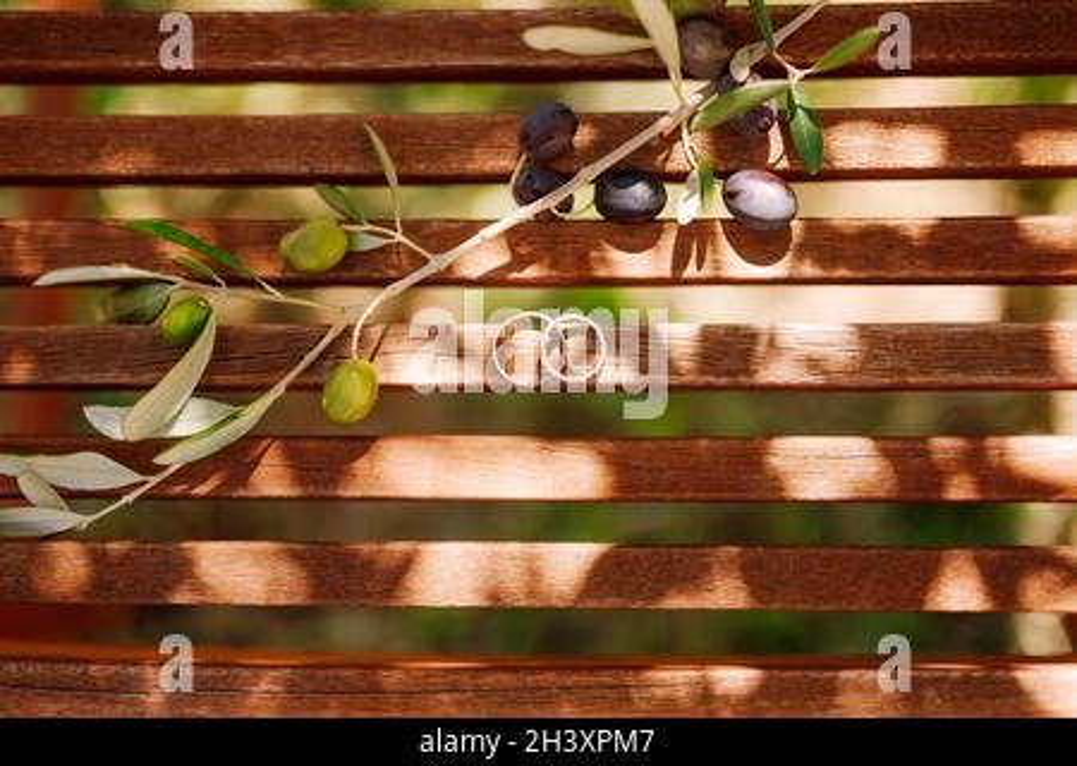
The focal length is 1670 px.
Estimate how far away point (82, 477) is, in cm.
49.4
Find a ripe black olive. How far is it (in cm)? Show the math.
Position in the image: (630, 195)
Edge pixels: (594, 195), (664, 197)
Span in the image = sqrt((664 - 594)^2 + (197 - 195)^2) = 70 px
Real span: about 2.1 cm
Distance = focal length * real span / span in the image = 1670 * 2.1 / 70 = 50.1 cm
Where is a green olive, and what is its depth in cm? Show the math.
Position in the image: (314, 245)
Edge pixels: (281, 254), (345, 238)
Span in the image = sqrt((345 - 281)^2 + (254 - 238)^2) = 66 px
Real span: about 2.0 cm
Distance = focal length * real span / span in the image = 1670 * 2.0 / 66 = 50.6 cm
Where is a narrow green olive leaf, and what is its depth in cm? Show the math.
Position in the image: (173, 429)
Edge pixels: (87, 420), (238, 408)
Span in the image = sqrt((238 - 87)^2 + (420 - 408)^2) = 151 px
Real span: about 4.5 cm
Distance = focal length * real span / span in the image = 1670 * 4.5 / 151 = 49.8 cm
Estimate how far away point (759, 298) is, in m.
0.548
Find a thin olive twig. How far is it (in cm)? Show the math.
Position in the image: (180, 465)
Edge pixels: (80, 530), (350, 321)
Span in the image = sqrt((350 - 80)^2 + (530 - 321)^2) = 341 px
Real span: about 10.2 cm
Distance = focal length * real span / span in the image = 1670 * 10.2 / 341 = 50.0 cm
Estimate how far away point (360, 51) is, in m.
0.512
